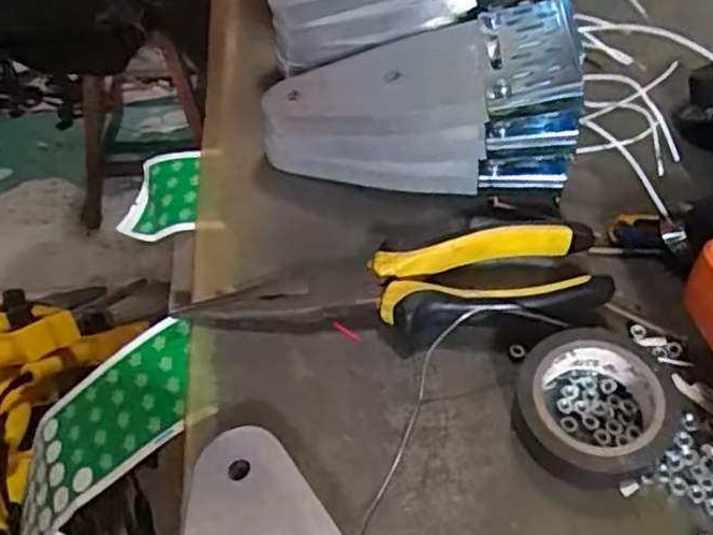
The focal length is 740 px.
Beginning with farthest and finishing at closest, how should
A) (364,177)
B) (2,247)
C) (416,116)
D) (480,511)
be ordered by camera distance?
(2,247) > (364,177) > (416,116) > (480,511)

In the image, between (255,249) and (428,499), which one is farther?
(255,249)

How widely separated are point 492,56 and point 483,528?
22.5 centimetres

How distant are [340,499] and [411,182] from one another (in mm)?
171

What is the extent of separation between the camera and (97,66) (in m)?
1.07

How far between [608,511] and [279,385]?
0.14 meters

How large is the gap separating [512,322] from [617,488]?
0.08 metres

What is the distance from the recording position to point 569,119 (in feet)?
1.15

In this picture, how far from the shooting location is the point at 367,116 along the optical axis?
357 mm

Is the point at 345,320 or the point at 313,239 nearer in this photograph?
the point at 345,320

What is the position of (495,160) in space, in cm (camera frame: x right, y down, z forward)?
(7.0, -5.4, 36.8)

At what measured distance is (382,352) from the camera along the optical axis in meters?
0.33

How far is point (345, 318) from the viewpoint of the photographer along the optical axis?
335 mm

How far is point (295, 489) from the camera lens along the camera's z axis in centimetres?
26.6

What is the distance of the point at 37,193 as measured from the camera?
1.45m

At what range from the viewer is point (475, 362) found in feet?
1.07

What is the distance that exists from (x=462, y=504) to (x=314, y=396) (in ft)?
0.25

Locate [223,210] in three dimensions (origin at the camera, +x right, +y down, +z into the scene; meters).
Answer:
(-0.069, -0.030, 0.386)

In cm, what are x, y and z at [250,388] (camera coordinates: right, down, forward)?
(-4.5, 5.1, 31.5)

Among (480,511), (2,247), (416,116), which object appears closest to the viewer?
(480,511)

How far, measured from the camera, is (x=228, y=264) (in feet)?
1.18

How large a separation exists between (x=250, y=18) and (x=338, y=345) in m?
0.27

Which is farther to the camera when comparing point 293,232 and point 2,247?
point 2,247
